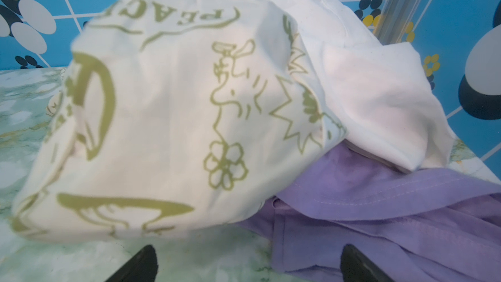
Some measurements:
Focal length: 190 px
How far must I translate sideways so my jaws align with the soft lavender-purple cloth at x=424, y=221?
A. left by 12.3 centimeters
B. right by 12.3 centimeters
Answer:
B. right by 12.3 centimeters
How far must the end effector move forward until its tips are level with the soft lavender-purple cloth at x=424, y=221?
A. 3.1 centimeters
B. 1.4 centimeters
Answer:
A. 3.1 centimeters
